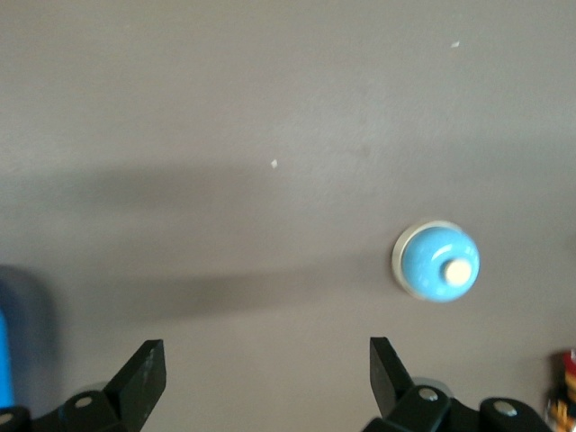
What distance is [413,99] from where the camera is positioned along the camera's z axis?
10.58 inches

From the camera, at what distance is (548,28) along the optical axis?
273 mm

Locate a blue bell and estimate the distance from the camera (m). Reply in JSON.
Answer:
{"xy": [436, 262], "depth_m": 0.254}

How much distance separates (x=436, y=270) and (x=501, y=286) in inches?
3.75

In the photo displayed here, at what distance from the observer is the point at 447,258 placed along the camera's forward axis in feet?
0.832

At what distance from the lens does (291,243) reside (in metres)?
0.275

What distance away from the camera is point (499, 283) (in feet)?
0.995

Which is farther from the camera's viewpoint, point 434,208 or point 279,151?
point 434,208

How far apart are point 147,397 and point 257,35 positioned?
0.764 ft

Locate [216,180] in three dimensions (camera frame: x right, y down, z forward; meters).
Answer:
(-0.055, -0.028, 0.261)

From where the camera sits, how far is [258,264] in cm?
27.4

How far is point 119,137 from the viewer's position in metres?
0.248

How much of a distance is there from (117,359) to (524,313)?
0.350 meters

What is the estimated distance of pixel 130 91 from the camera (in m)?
0.244

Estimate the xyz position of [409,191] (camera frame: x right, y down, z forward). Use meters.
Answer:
(0.097, -0.021, 0.280)

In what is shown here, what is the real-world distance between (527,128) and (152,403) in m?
0.325

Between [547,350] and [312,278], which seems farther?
[547,350]

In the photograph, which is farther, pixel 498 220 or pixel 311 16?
pixel 498 220
